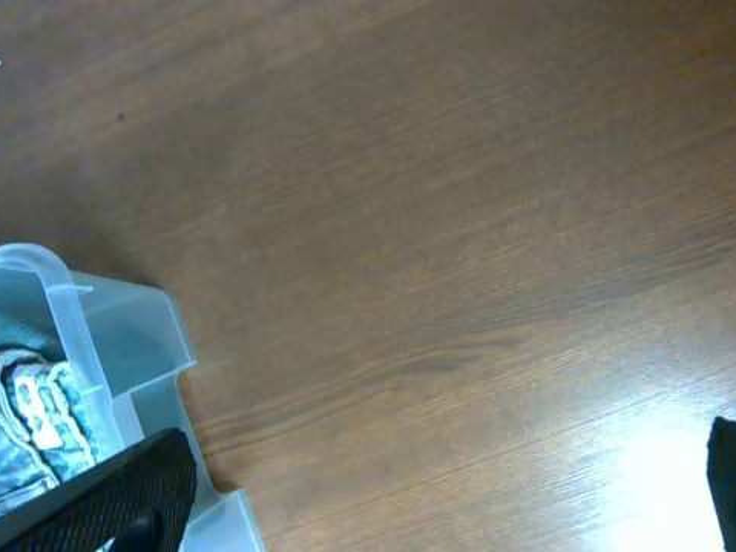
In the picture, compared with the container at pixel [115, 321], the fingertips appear lower.
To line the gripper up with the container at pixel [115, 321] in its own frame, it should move 0.19 metres left and 0.08 metres down.
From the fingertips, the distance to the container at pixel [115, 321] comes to 0.28 metres.
